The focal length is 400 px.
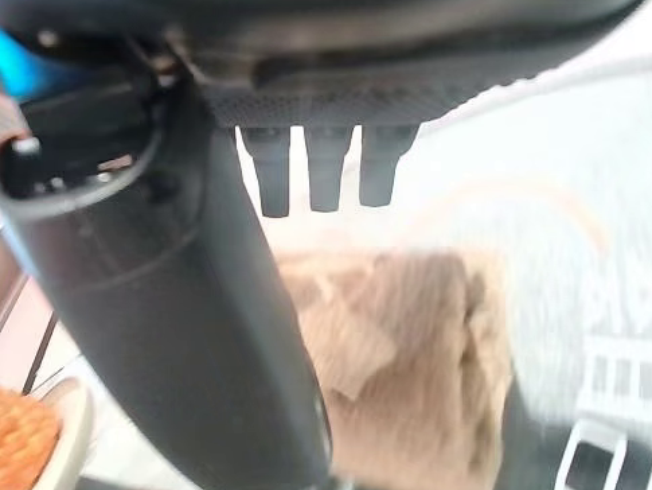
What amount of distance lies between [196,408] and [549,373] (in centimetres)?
14.0

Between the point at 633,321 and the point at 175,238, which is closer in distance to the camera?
the point at 175,238

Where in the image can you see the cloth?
(410, 360)

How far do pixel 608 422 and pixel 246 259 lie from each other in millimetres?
139

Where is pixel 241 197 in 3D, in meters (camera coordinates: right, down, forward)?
(-0.014, -0.008, 0.067)

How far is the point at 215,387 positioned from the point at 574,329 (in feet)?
0.479

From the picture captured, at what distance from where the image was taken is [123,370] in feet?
0.211

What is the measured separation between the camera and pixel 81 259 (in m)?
0.052

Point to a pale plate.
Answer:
(49, 474)

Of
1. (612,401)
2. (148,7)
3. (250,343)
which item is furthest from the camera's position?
(612,401)

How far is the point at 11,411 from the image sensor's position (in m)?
0.329

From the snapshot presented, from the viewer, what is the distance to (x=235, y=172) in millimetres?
66

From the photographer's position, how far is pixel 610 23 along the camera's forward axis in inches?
2.02

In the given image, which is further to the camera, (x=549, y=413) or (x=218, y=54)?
(x=549, y=413)

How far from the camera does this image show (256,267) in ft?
0.227

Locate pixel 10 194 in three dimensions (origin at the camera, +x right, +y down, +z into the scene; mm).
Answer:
(-41, -7, 49)

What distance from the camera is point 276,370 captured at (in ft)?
0.251

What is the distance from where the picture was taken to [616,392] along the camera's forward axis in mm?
144

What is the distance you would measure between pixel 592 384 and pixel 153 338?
152mm
